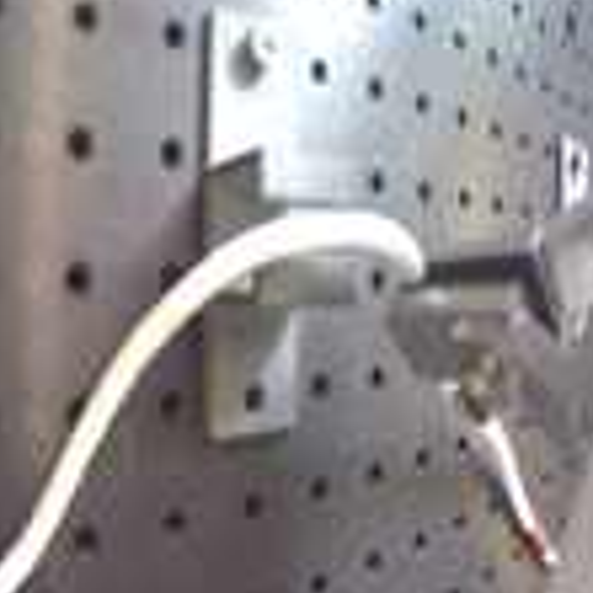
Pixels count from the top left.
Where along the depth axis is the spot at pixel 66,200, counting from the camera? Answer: 0.122 meters
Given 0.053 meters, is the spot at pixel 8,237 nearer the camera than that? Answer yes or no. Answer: no
